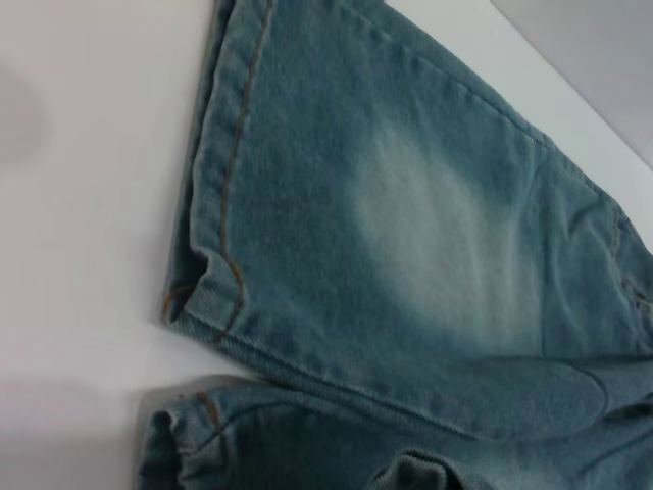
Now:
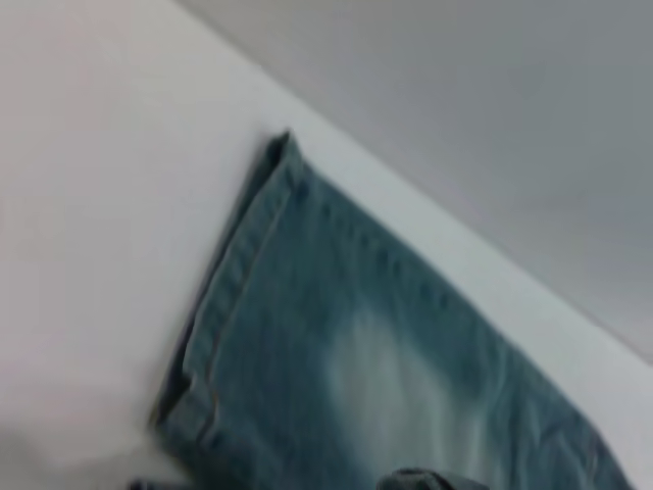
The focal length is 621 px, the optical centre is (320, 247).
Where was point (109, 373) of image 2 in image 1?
[94, 100]
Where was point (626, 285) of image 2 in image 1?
out of view
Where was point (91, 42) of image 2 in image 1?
out of view
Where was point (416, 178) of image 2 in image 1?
out of view
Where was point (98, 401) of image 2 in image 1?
[83, 130]
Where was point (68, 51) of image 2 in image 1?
out of view
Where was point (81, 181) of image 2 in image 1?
out of view
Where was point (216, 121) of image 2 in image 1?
out of view
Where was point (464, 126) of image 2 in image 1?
out of view
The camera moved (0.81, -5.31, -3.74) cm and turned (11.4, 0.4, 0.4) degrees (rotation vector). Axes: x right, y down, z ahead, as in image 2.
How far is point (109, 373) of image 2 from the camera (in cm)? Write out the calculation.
In image 1: (94, 100)
Lens distortion: small
Without the rotation = (94, 100) rotated by (-11.4, -0.4, -0.4) degrees = (94, 228)
Disparity in y = 228 - 373 = -145 px
Pixels from centre = 228 - 247 = -19 px
Depth = (focal length * move down - pixels from centre * move ahead) / disparity = (621 * (-5.31) - (-19) * (-3.74)) / (-145) = (-3297.51 - 71.06) / (-145) = -3368.57 / (-145) = 23.2 cm
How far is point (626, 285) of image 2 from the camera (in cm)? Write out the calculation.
In image 1: out of view, so can't triangulate
Depth: about 58.0 cm
